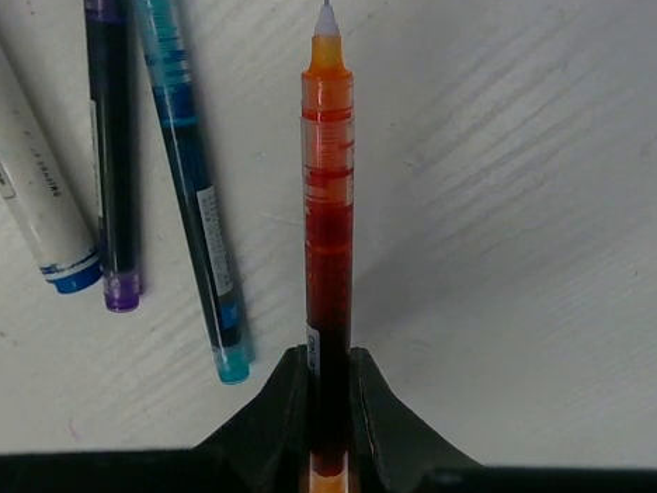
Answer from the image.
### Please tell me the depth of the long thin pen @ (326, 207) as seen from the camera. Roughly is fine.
10 centimetres

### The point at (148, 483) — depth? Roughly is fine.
3 centimetres

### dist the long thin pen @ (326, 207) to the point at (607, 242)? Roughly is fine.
9 centimetres

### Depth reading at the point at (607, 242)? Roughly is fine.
15 centimetres

